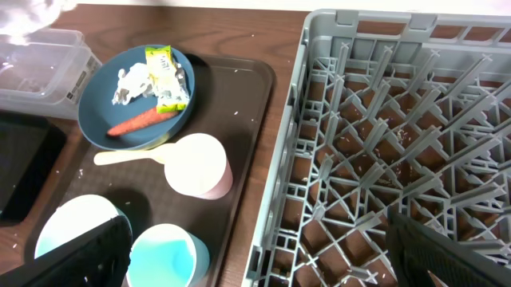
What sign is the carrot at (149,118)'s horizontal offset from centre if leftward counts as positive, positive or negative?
positive
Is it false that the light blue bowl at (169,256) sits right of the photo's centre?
yes
